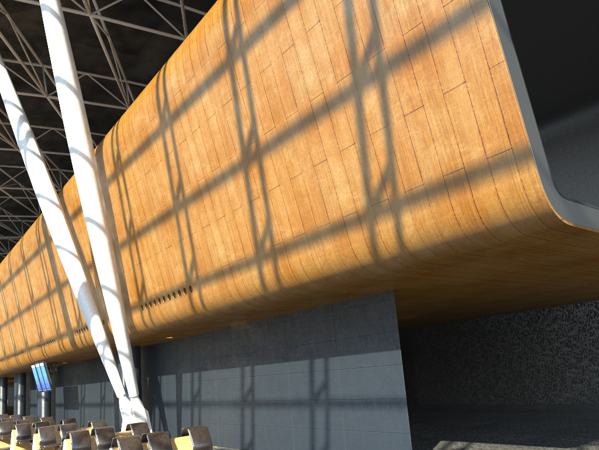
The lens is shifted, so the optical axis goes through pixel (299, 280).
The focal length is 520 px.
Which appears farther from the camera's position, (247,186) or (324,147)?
(247,186)

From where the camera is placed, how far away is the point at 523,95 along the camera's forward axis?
5.37m

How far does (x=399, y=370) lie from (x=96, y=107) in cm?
2743

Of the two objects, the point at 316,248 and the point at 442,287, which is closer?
the point at 316,248

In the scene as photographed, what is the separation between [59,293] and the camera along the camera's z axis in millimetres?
18056

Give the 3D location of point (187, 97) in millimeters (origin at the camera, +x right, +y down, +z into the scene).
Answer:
(-2096, -3428, 9650)

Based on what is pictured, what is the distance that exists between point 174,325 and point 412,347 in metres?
12.4

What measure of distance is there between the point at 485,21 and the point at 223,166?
5154 mm

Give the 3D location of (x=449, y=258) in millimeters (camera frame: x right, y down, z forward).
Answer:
(1951, -298, 6708)

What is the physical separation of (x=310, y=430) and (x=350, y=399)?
139 cm

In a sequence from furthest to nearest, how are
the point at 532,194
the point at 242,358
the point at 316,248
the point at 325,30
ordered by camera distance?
the point at 242,358 > the point at 316,248 > the point at 325,30 > the point at 532,194

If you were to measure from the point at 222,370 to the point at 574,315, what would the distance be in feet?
37.8

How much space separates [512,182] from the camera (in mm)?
5425

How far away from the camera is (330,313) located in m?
10.3

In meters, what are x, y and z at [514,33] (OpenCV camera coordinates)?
(4.60, -5.30, 11.04)

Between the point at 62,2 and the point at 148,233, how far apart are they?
14.9 meters

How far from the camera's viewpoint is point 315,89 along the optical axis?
7229 millimetres

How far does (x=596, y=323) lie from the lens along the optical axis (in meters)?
16.3

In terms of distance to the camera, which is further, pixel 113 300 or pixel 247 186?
pixel 113 300

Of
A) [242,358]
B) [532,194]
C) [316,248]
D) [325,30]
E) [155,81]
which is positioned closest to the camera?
[532,194]

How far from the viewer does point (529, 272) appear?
834 cm

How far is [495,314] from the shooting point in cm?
1675

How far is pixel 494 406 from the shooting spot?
17911mm
